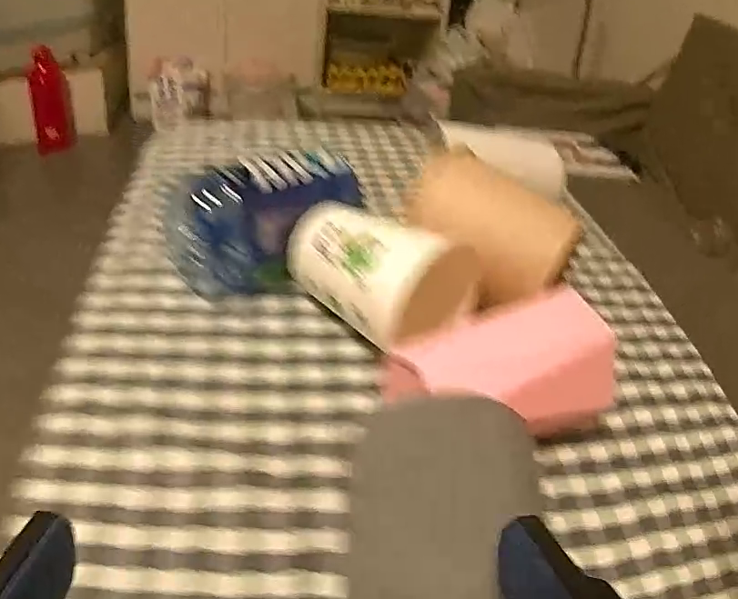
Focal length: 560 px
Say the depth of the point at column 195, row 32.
Approximately 69.7 in.
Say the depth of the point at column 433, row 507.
Approximately 5.6 in.
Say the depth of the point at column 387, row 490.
Approximately 6.0 in.
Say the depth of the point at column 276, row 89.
Approximately 68.3 in.
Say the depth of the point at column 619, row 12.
Approximately 57.8 in.
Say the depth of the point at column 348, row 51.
Approximately 80.0 in.
